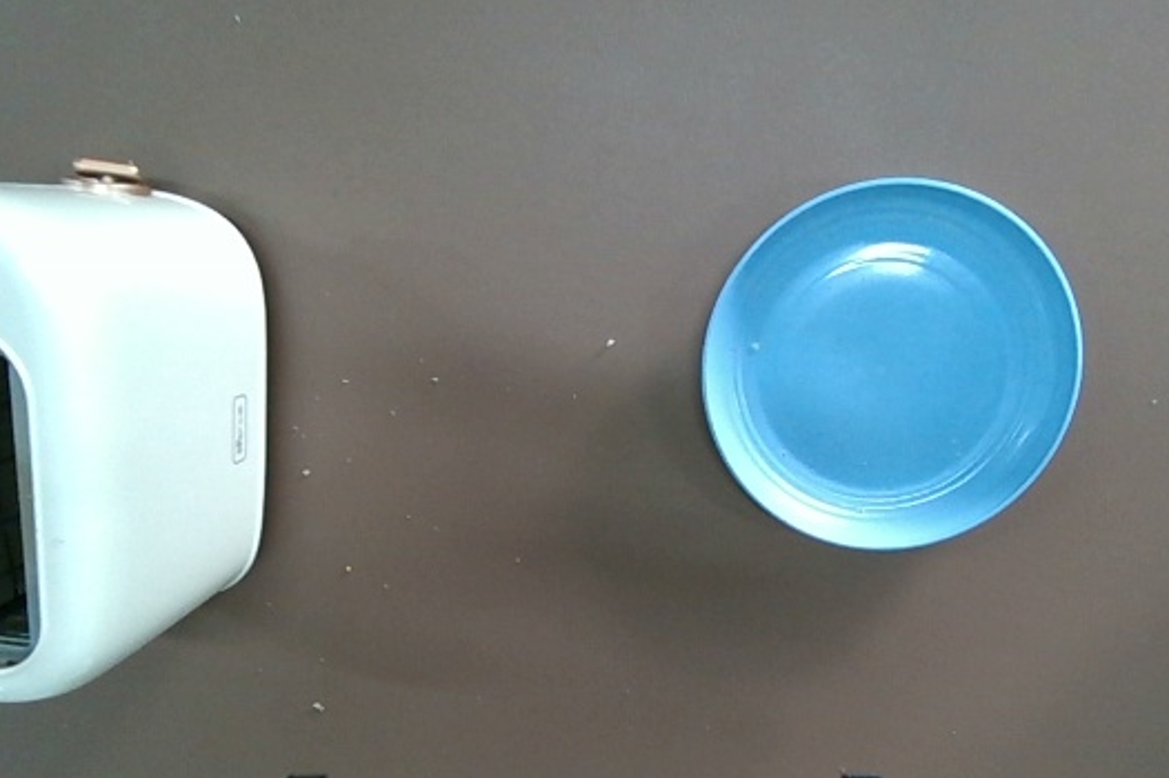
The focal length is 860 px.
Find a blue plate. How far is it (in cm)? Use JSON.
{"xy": [894, 356], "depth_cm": 47.2}
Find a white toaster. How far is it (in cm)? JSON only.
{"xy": [94, 303], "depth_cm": 34.7}
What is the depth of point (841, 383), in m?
0.48
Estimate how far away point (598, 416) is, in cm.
49.6
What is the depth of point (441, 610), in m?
0.53
